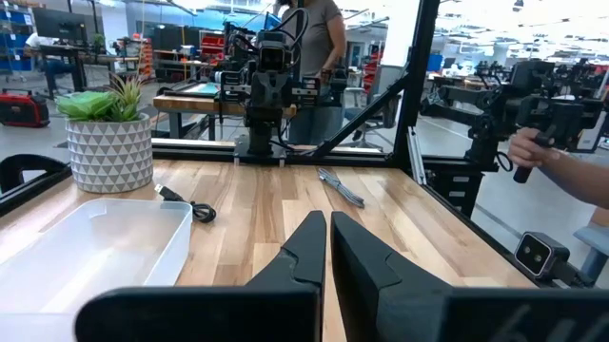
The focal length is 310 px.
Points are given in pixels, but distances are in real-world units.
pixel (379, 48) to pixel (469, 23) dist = 1.4 meters
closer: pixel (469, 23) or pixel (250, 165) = pixel (250, 165)
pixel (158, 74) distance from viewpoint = 4.6 meters
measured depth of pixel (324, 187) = 0.6 meters
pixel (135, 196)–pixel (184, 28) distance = 4.7 meters
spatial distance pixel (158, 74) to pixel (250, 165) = 4.6 meters
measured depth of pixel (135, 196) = 0.5 meters
